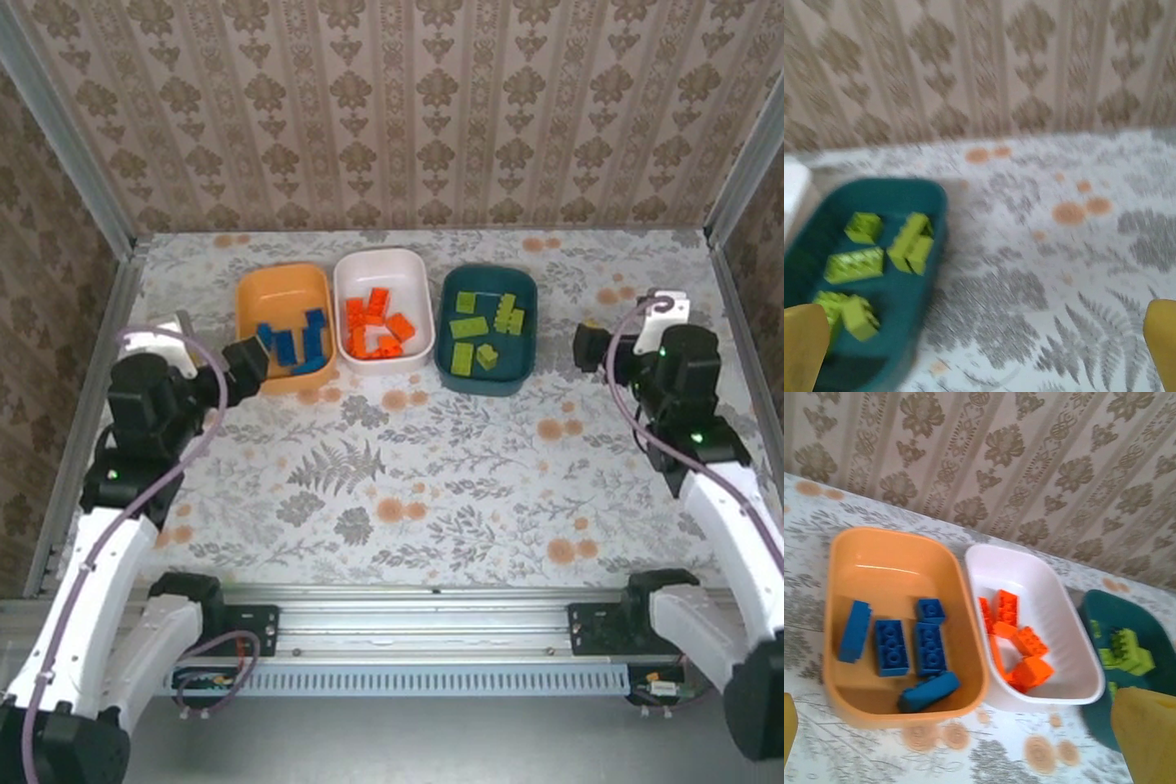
How far left or right should I steer the arm to line up with the orange tub at (x=888, y=568)? I need it in cm. Reply in plain English. Around 8.8 cm to the left.
how much to nudge the hand left or right for the white tub at (x=1059, y=604)
I need it in cm. Reply in plain English. Something like 16.6 cm to the right.
Left or right of the gripper: the bricks at (x=930, y=647)? Reply in plain English. It's left for the bricks at (x=930, y=647).
